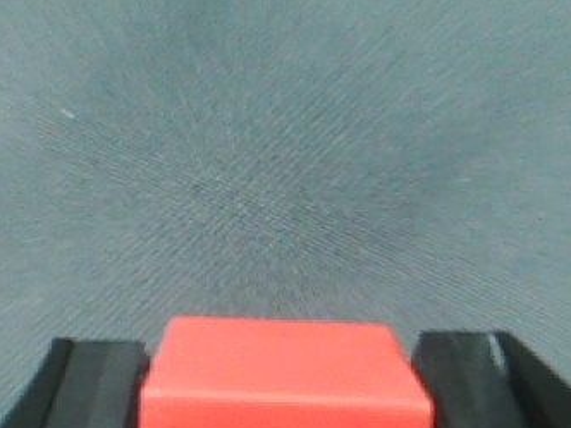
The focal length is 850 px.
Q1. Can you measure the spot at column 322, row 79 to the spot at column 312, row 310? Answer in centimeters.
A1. 7.3 cm

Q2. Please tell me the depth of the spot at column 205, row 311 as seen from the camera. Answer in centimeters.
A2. 25.6 cm

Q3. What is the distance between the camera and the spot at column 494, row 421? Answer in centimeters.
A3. 9.5 cm

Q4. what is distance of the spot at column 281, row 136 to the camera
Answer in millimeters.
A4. 265 mm

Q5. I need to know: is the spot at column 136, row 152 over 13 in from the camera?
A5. nope

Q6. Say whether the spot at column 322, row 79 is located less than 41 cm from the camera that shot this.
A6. yep

